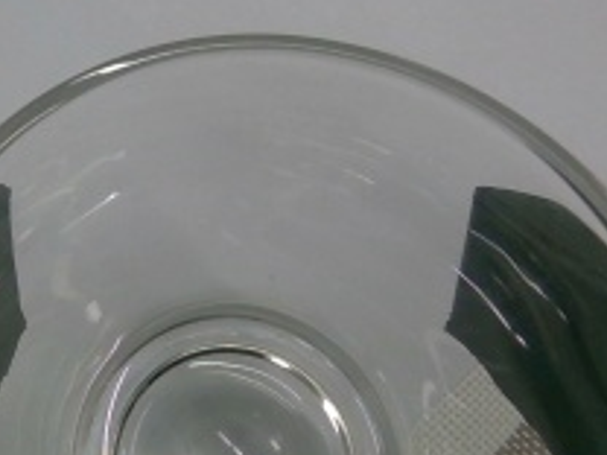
Q1. What's the 3D distance point (550, 68) to point (10, 447)?
A1. 19.6cm.

Q2. What's the 3D distance point (240, 453) to point (602, 118)?
A2. 15.7cm.

Q3. What's the 3D distance point (561, 53) to point (369, 287)?
A3. 12.5cm.

